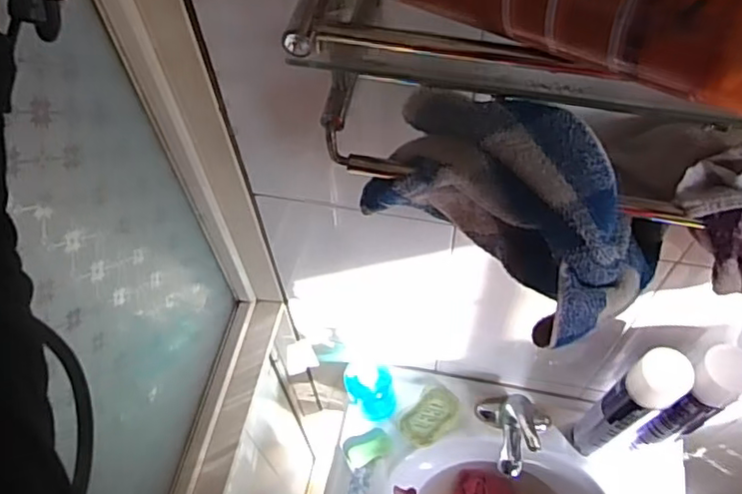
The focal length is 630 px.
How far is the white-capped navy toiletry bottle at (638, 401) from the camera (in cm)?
89.0
